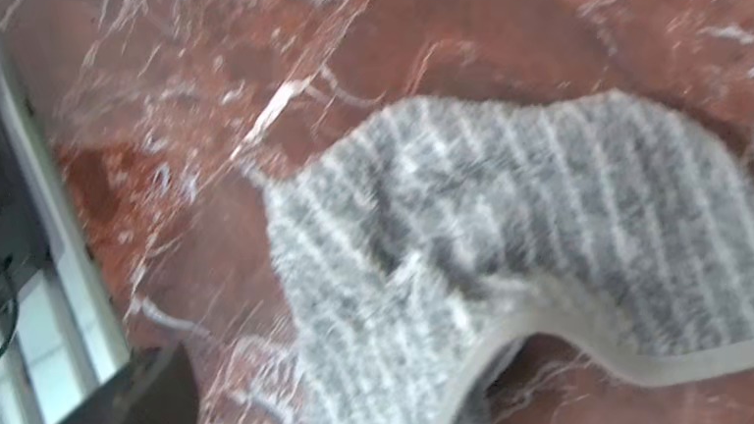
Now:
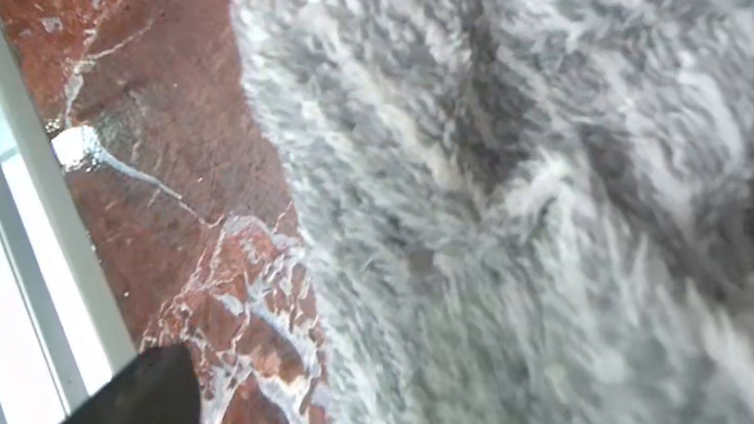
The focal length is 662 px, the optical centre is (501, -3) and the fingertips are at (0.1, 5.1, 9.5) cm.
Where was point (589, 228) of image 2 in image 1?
[429, 280]
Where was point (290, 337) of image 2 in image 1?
[276, 408]
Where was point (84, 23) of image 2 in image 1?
[148, 232]
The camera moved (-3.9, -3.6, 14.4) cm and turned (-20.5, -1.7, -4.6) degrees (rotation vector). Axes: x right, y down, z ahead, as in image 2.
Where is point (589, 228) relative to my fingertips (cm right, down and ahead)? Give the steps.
In image 1: (429, 280)
Lens distortion: small, but non-square pixels can throw off triangulation
Depth by eye ≈ 11.0 cm
Right of the camera ≈ 1.5 cm
Down from the camera ≈ 3.6 cm
From the fingertips = (right, down, depth) - fingertips = (1.5, 3.6, 11.0) - (0.1, 5.1, 9.5) = (1.4, -1.5, 1.5) cm
Would the fingertips close on that exact spot? no
